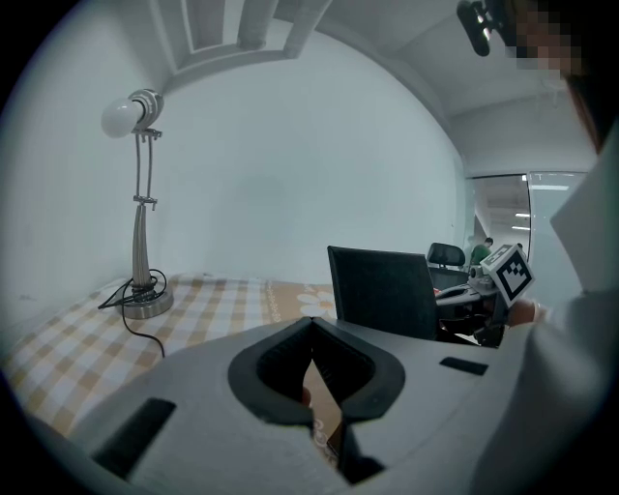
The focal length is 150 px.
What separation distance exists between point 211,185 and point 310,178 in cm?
36.4

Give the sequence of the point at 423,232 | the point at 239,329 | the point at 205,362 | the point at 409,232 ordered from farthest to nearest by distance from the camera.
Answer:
the point at 423,232 > the point at 409,232 > the point at 239,329 > the point at 205,362

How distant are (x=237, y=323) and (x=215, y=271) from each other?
26.1 cm

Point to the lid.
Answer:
(382, 291)

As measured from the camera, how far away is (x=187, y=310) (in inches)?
10.53

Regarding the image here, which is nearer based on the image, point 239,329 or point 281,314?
point 239,329

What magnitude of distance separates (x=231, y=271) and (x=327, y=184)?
0.500 metres

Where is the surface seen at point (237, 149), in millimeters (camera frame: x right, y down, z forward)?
(-252, -342, 428)

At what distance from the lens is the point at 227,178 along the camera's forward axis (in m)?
0.433

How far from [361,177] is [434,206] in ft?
2.730

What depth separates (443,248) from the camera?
960 millimetres

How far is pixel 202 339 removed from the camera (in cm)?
20.3

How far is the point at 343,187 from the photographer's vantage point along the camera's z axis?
0.600 m

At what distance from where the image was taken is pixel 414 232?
0.846 meters

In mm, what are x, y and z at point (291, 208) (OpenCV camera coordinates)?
(-65, -141, 530)

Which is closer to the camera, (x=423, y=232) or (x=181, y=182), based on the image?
(x=181, y=182)

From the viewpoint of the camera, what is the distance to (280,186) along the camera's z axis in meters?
0.502

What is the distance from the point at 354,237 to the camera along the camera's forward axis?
654 millimetres
